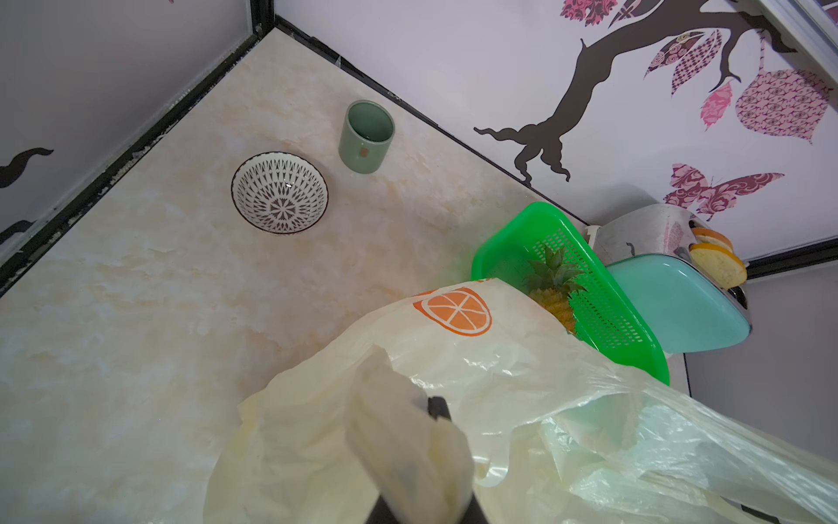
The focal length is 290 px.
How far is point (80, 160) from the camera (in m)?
0.370
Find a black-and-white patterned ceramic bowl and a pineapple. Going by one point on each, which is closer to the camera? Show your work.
Black-and-white patterned ceramic bowl: pixel (280, 191), depth: about 42.1 cm
Pineapple: pixel (551, 282), depth: about 51.3 cm
Depths: 42.1 < 51.3
Answer: black-and-white patterned ceramic bowl
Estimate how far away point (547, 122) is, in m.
0.599
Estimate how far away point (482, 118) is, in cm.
62.7
